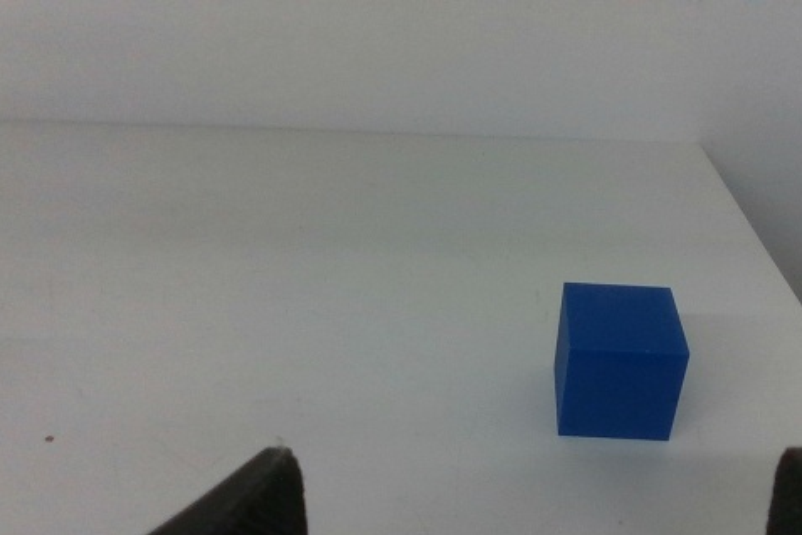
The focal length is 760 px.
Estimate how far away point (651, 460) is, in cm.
32.4
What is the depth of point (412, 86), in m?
0.59
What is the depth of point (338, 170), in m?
0.55
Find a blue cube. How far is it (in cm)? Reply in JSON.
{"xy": [622, 345], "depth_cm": 30.5}
